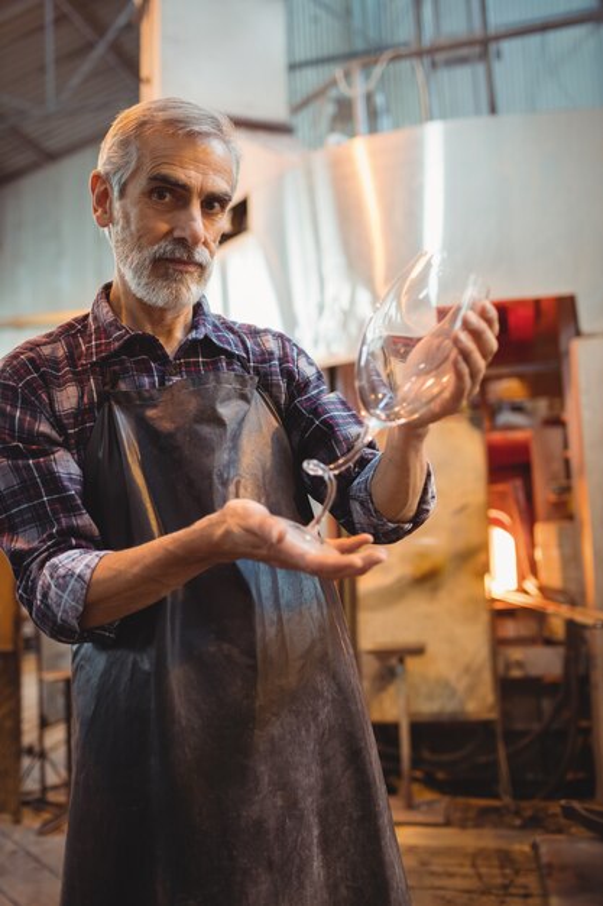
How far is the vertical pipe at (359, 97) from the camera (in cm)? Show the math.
Edge pixels: (357, 68), (361, 135)
Actual size ≈ 35.4 cm
Size in pixels = √((361 - 357)² + (135 - 68)²) = 67 px
Focal length ≈ 810 px
Distance = focal length × actual size / size in pixels = 810 × 35.4 / 67 = 428.0 cm
